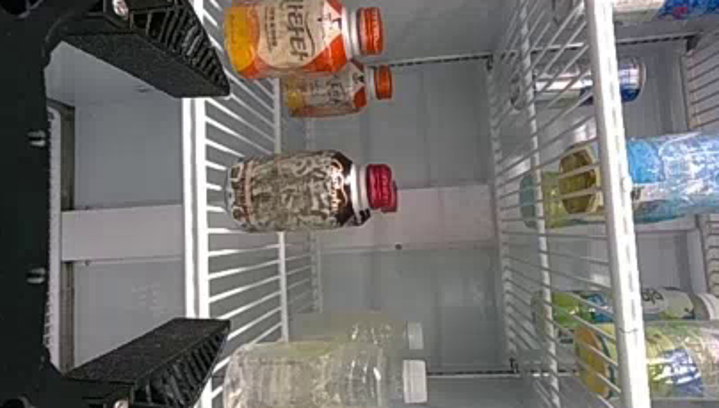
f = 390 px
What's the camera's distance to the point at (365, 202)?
The camera is 0.323 meters from the point at (365, 202).
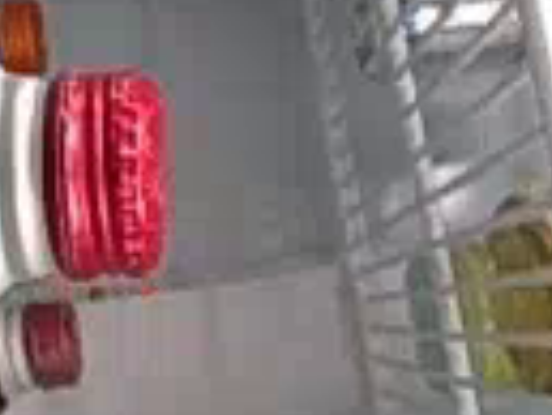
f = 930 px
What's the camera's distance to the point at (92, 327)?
The camera is 0.531 meters from the point at (92, 327).
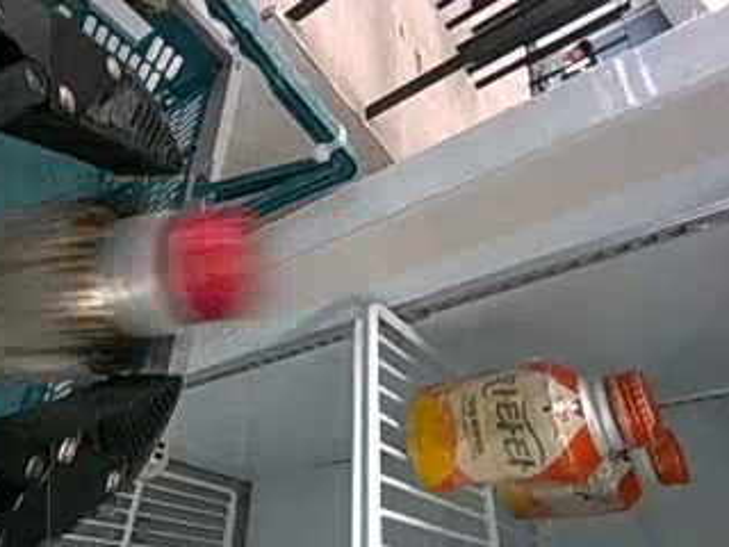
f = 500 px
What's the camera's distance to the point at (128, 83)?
The camera is 0.150 meters from the point at (128, 83).
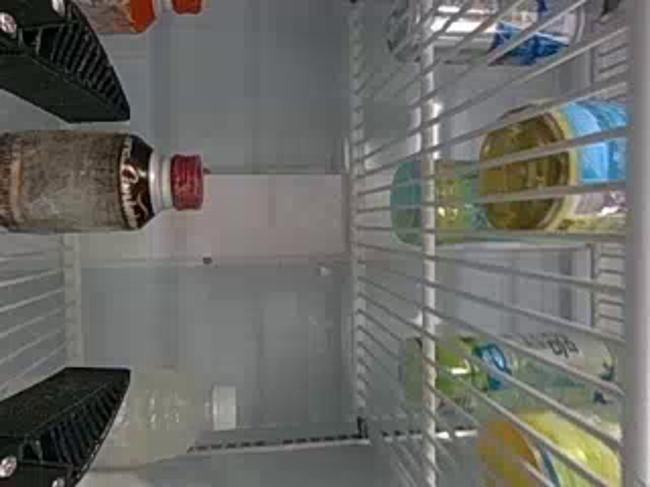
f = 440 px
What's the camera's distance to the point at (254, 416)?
The camera is 0.465 meters from the point at (254, 416).
